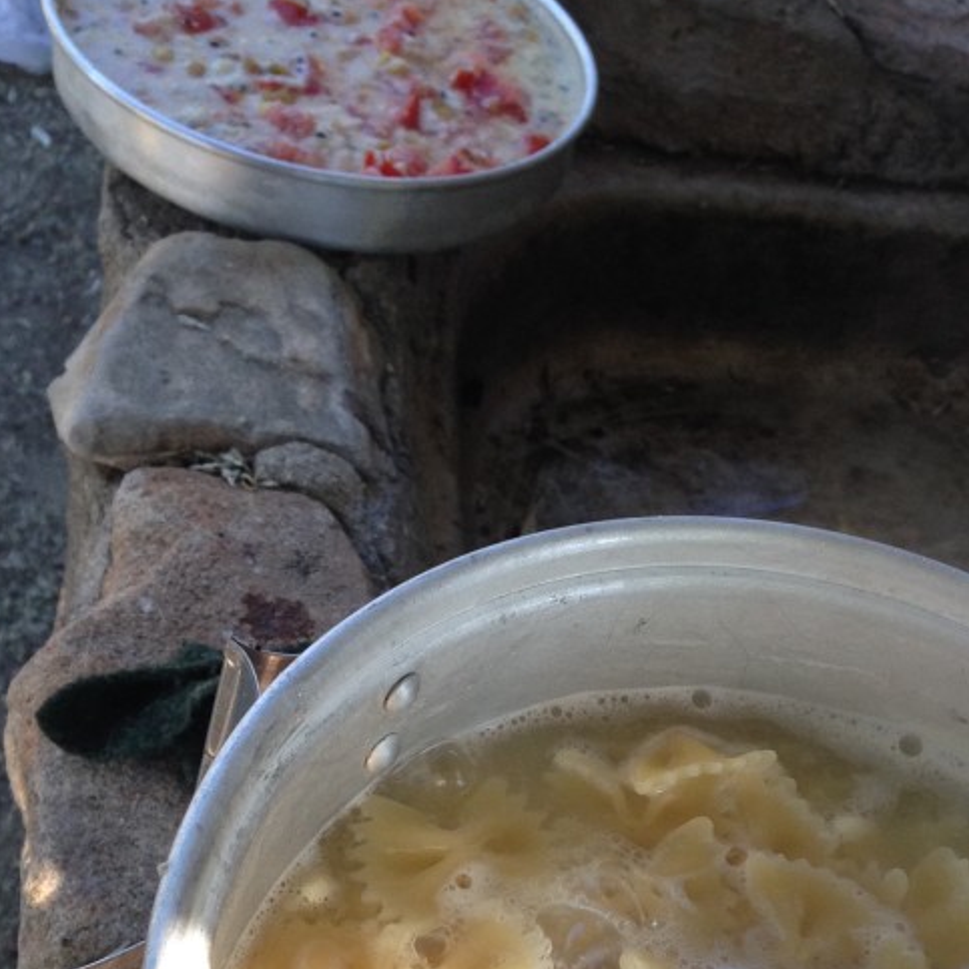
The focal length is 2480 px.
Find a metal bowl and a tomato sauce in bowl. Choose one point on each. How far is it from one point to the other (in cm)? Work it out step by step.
Metal bowl: pixel (275, 179), depth ≈ 85.3 cm
Tomato sauce in bowl: pixel (326, 41), depth ≈ 94.9 cm
Gap in the image plane ≈ 7.7 cm
Depth gap = 94.9 - 85.3 = 9.6 cm
Distance = √(gap in the image plane² + depth gap²) = √(7.7² + 9.6²) = 12.3 cm
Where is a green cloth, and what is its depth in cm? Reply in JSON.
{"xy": [139, 711], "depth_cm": 71.3}
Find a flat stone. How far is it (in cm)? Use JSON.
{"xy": [139, 622], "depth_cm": 74.8}
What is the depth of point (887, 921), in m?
0.64
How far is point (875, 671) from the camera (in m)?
0.64
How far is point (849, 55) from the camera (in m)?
1.01
